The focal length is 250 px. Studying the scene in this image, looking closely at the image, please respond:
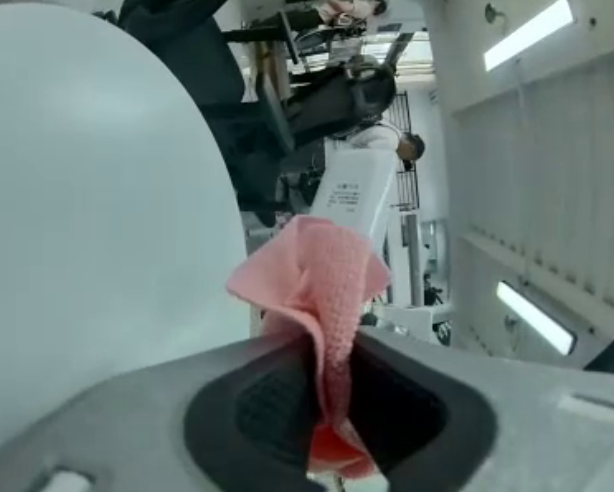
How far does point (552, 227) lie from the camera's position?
176.4 centimetres

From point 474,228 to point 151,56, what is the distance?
4.110 metres

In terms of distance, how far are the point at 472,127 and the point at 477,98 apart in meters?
0.458

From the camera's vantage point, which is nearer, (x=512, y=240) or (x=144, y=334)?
(x=144, y=334)

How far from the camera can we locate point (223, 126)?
2.807ft

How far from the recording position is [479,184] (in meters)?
2.913

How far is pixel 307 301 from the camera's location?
0.102 m

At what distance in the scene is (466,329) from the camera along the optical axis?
3.835 m

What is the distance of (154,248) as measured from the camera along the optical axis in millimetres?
236

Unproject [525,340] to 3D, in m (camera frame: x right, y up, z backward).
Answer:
(2.492, -1.215, -2.260)

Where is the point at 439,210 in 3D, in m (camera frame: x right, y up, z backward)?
(2.289, 0.570, -3.909)

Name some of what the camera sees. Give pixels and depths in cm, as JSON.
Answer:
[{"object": "pink cloth", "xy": [317, 281], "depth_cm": 10.1}]

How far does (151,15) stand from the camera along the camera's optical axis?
39.7cm

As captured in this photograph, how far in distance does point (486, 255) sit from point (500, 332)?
1.128 m

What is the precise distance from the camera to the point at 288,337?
9.5cm

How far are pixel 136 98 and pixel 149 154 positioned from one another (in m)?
0.058

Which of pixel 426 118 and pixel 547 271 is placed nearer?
pixel 547 271

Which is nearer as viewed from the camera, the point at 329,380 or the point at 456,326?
the point at 329,380
